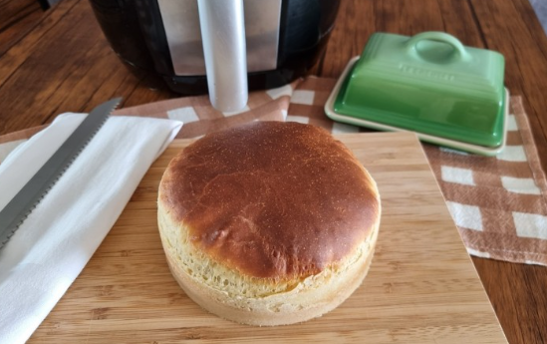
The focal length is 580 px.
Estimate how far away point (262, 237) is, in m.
0.410
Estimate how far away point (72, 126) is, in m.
0.555
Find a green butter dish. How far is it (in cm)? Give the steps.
Location: (426, 92)
Edge pixels: (341, 78), (506, 104)
Span in pixels = √((506 - 341)² + (104 - 78)²) = 167 px
Physical span ≈ 17.3 cm
Depth = focal length · physical span / span in pixels = 580 · 17.3 / 167 = 60.1 cm
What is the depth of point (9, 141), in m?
0.582
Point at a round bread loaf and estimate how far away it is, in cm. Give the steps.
Location: (268, 221)
Edge pixels: (158, 215), (378, 227)
Span in pixels = √((378 - 158)² + (227 - 215)²) = 220 px
Physical span ≈ 16.2 cm
Depth = focal length · physical span / span in pixels = 580 · 16.2 / 220 = 42.7 cm
